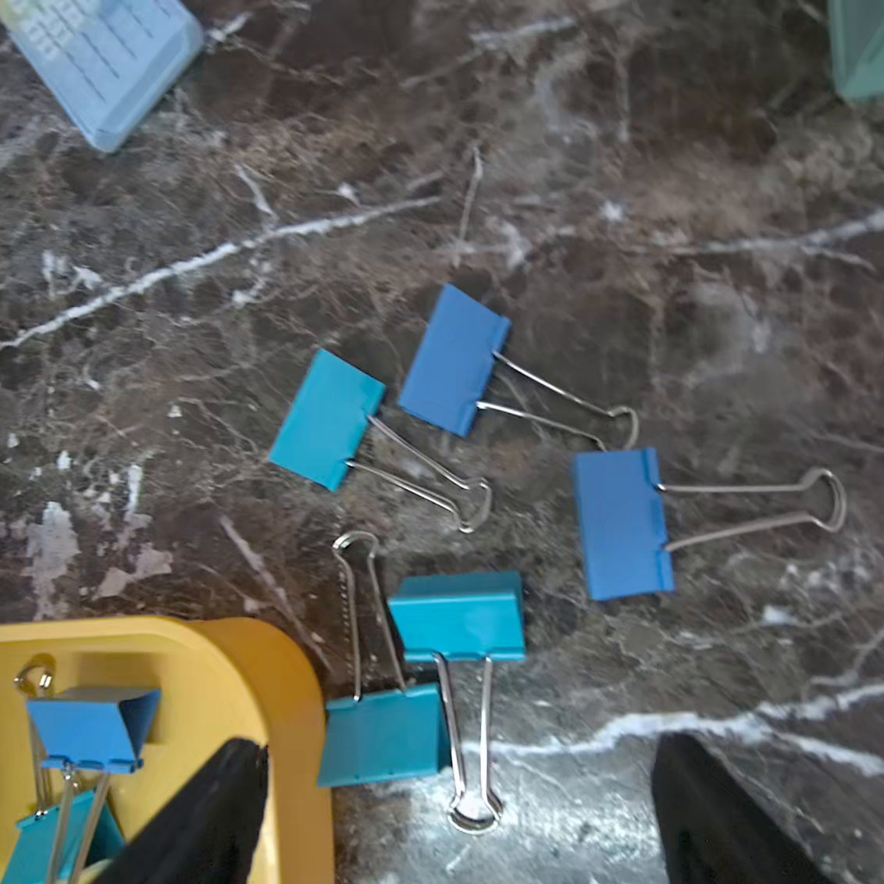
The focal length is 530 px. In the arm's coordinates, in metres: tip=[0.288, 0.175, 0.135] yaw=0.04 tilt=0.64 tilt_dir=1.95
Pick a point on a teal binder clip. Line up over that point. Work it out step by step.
Teal binder clip: pixel (339, 398)
Spot straight below the gripper: (526, 648)
Error right in the picture ≈ -0.079 m
Error up in the picture ≈ 0.097 m
Picture right, in the arm's axes = (cos(yaw), sin(yaw)) = (cos(0.04), sin(0.04)) = (0.999, 0.040)
Picture up, in the arm's axes = (-sin(yaw), cos(yaw)) = (-0.040, 0.999)
Move = error right * picture right + error up * picture up = -0.079 * (0.999, 0.040) + 0.097 * (-0.040, 0.999) = (-0.083, 0.094) m
Goal = tip + move = (0.288, 0.175) + (-0.083, 0.094) = (0.205, 0.269) m
Distance to move = sqrt((-0.083)^2 + 0.094^2) = 0.125 m
Lined up to begin with (within 0.02 m)? 0.125 >= 0.02, so no
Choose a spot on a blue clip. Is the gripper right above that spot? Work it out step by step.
Blue clip: pixel (94, 724)
Spot straight below the gripper: (526, 648)
Error right in the picture ≈ -0.190 m
Error up in the picture ≈ -0.035 m
Picture right, in the arm's axes = (cos(yaw), sin(yaw)) = (cos(0.04), sin(0.04)) = (0.999, 0.040)
Picture up, in the arm's axes = (-sin(yaw), cos(yaw)) = (-0.040, 0.999)
Move = error right * picture right + error up * picture up = -0.190 * (0.999, 0.040) + (-0.035) * (-0.040, 0.999) = (-0.188, -0.043) m
Goal = tip + move = (0.288, 0.175) + (-0.188, -0.043) = (0.100, 0.132) m
Distance to move = sqrt((-0.188)^2 + (-0.043)^2) = 0.193 m
Lined up (within 0.02 m)? 0.193 >= 0.02, so no
